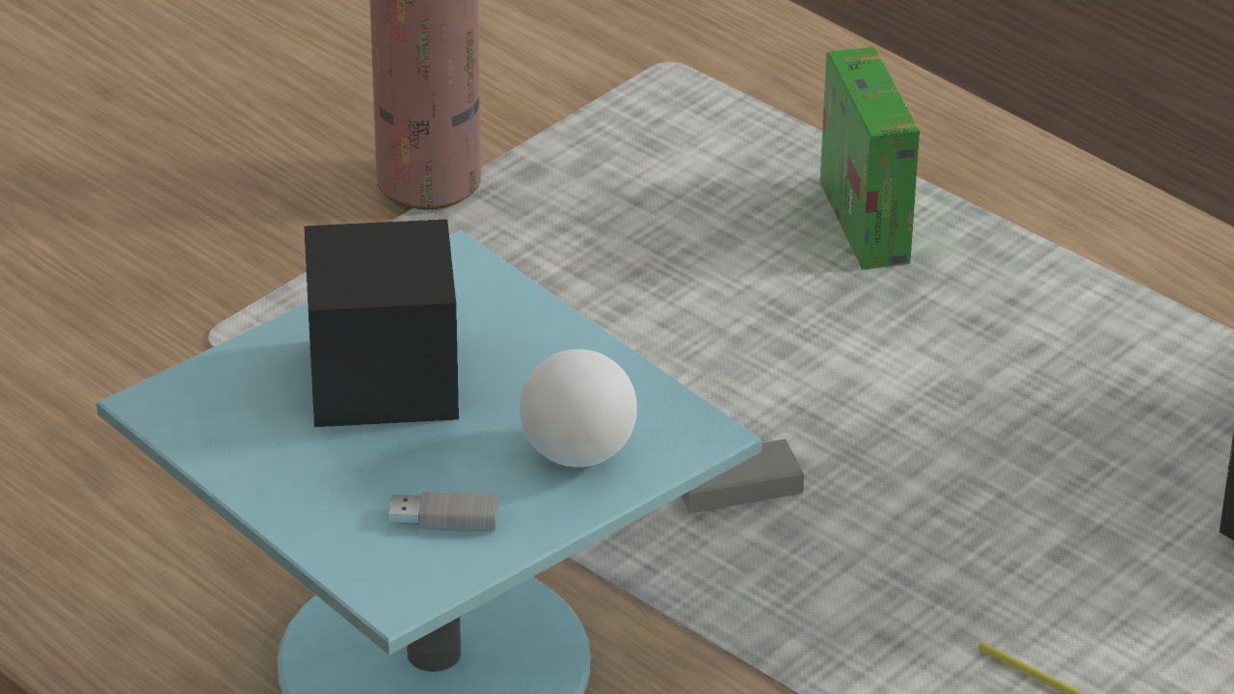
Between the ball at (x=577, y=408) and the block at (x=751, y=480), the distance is 0.23 m.
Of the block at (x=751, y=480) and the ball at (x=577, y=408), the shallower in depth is the ball.
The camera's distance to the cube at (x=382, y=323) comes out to 1.44 m.
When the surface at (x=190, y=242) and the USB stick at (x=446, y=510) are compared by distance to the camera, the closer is the USB stick at (x=446, y=510).
